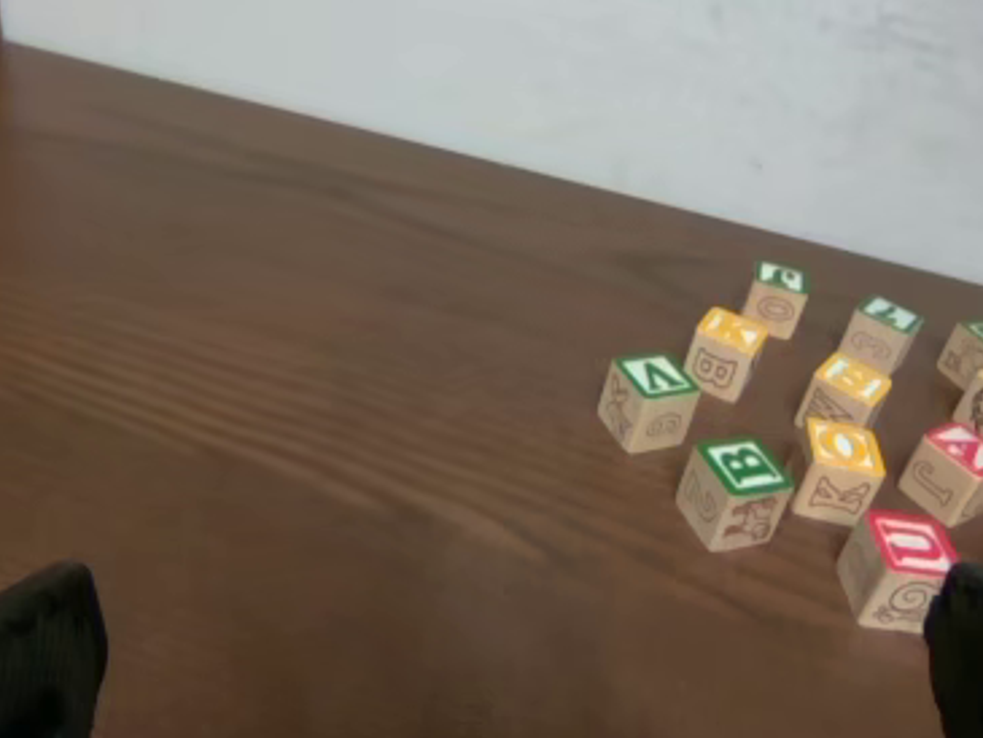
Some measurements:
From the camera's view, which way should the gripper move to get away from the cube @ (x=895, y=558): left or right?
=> left
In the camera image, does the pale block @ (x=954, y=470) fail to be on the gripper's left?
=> yes
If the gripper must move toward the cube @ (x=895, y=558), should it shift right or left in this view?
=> right
